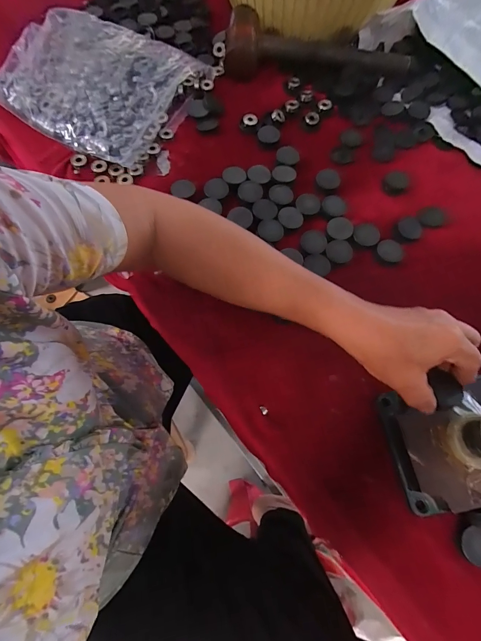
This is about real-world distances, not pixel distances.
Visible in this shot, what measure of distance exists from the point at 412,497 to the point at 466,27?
0.59 m

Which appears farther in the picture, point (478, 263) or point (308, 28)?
point (308, 28)

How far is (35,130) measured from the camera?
18.38 inches

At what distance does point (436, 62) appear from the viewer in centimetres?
53.7

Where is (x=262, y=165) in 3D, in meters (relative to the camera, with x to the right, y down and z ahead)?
(0.030, -0.214, 0.449)

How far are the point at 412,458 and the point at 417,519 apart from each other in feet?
0.21

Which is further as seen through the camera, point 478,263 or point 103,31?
point 103,31

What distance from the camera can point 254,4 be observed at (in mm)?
491

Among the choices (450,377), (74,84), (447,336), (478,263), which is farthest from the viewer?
(74,84)

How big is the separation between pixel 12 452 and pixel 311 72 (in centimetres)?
64.3

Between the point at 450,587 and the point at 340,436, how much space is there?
5.86 inches

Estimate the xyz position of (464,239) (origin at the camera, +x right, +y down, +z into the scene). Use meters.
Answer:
(0.291, -0.105, 0.429)

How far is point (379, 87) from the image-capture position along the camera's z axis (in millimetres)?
518

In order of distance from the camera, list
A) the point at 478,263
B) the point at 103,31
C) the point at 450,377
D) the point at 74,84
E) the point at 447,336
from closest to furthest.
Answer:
1. the point at 447,336
2. the point at 450,377
3. the point at 478,263
4. the point at 74,84
5. the point at 103,31

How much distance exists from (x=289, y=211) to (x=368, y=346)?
0.764ft

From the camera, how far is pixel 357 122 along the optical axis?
0.49 metres

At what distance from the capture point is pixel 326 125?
0.50 metres

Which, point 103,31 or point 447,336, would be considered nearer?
point 447,336

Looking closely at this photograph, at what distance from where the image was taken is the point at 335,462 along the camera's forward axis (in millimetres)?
346

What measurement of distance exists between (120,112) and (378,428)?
52.2cm

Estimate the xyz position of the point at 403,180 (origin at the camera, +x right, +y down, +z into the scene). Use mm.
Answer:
(226, -196, 456)

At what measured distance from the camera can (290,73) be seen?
53.2 cm

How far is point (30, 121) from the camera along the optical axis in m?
0.46
